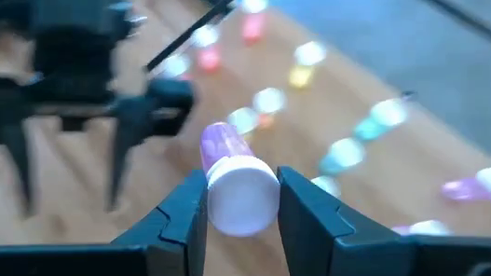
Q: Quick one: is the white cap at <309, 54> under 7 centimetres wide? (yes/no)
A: Yes
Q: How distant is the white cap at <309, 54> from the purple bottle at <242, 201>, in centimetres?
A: 26.6 centimetres
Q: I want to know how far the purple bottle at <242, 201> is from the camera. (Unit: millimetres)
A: 100 millimetres
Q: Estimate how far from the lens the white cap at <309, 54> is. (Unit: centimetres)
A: 32.6 centimetres
